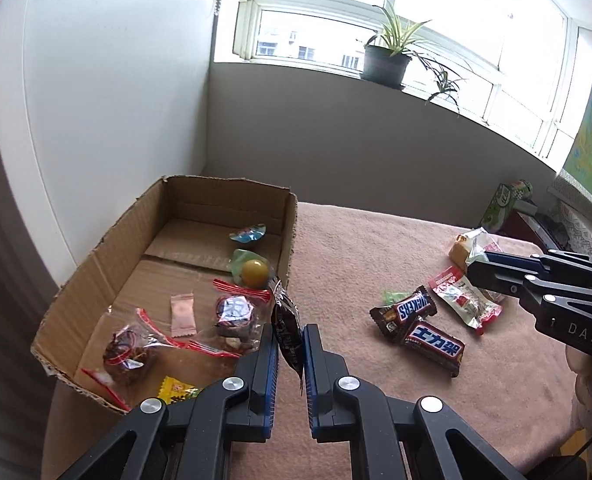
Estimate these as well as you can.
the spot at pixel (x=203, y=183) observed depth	307 millimetres
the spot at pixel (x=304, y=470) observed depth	136 millimetres
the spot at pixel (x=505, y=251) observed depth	420 millimetres
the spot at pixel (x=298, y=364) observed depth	106 millimetres
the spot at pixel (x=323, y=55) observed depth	1240 millimetres
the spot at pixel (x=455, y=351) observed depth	212 millimetres
